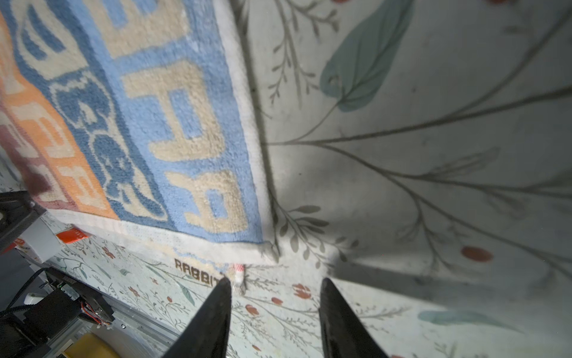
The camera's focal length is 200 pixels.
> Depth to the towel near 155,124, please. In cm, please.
About 9 cm.
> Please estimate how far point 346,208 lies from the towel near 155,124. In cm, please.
About 9 cm.
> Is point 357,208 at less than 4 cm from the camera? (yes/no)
No.
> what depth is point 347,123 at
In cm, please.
About 7 cm.
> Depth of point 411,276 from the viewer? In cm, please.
About 8 cm.
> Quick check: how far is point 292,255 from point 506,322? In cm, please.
About 8 cm.
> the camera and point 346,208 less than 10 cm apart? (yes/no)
Yes.
